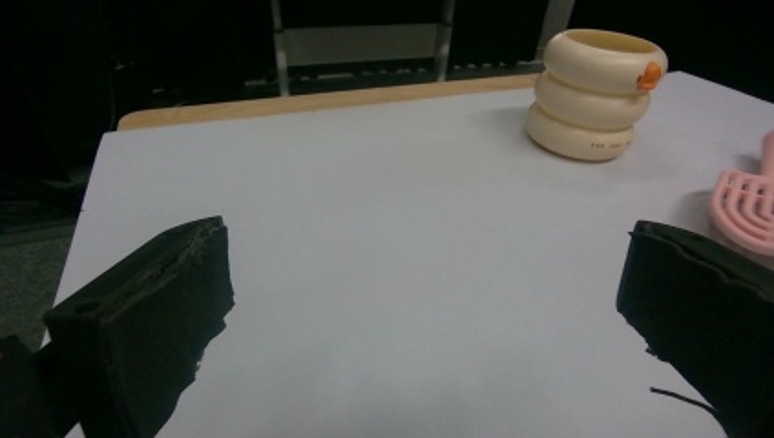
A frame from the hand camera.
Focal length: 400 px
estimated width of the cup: 9.8 cm
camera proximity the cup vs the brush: the brush
